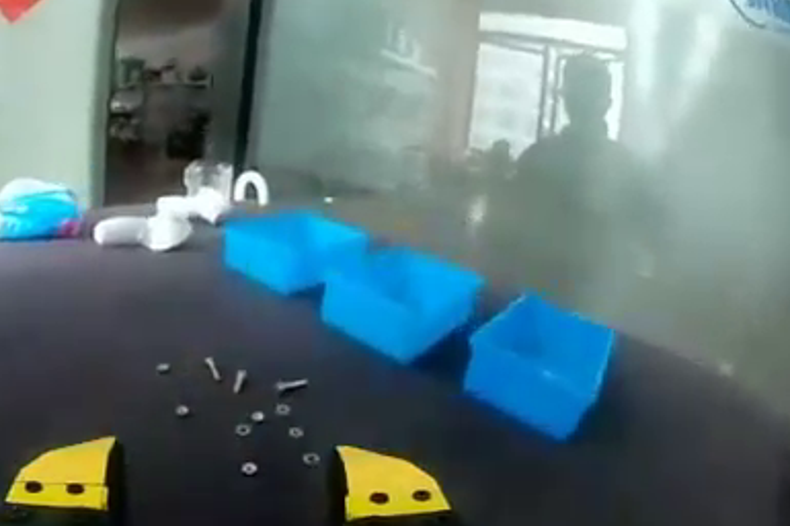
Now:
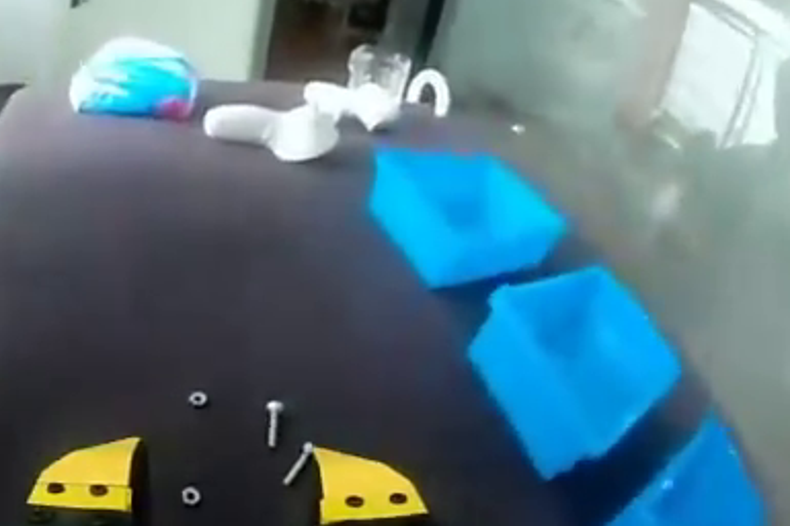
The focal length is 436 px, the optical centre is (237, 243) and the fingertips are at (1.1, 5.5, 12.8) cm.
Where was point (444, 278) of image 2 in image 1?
[290, 287]
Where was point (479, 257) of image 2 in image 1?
[311, 267]
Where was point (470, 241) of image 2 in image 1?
[301, 255]
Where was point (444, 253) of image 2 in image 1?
[286, 269]
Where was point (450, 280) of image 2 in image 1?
[295, 287]
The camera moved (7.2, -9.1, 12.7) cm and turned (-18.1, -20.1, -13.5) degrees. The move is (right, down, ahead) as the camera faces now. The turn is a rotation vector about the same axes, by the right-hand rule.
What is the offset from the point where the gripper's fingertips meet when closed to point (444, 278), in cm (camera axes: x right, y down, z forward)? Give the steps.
In image 1: (290, 287)
Lens distortion: significant, but it mostly cancels in the depth
Without the rotation = (290, 287) rotated by (18.1, 20.1, 13.5) degrees = (465, 177)
Shift in y = 177 - 278 = -101 px
Pixels from centre = 177 - 243 = -66 px
Depth = (focal length × move down - pixels from centre × move ahead) / shift = (436 × (-9.1) - (-66) × 12.7) / (-101) = (-3967.6 - (-838.2)) / (-101) = -3129.4 / (-101) = 31.0 cm
Right of the camera ≈ 16.0 cm
Down from the camera ≈ 2.7 cm
From the fingertips = (right, down, depth) - fingertips = (16.0, 2.7, 31.0) - (1.1, 5.5, 12.8) = (14.9, -2.8, 18.2) cm
Is that point where the fingertips would close? no
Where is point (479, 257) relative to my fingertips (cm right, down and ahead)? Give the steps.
In image 1: (311, 267)
Lens distortion: significant, but it mostly cancels in the depth
Without the rotation = (311, 267) rotated by (18.1, 20.1, 13.5) degrees = (499, 160)
Shift in y = 160 - 257 = -97 px
Pixels from centre = 160 - 243 = -83 px
Depth = (focal length × move down - pixels from centre × move ahead) / shift = (436 × (-9.1) - (-83) × 12.7) / (-97) = (-3967.6 - (-1054.1)) / (-97) = -2913.5 / (-97) = 30.0 cm
Right of the camera ≈ 18.6 cm
Down from the camera ≈ 1.1 cm
From the fingertips = (right, down, depth) - fingertips = (18.6, 1.1, 30.0) - (1.1, 5.5, 12.8) = (17.5, -4.4, 17.2) cm
Is that point where the fingertips would close? no
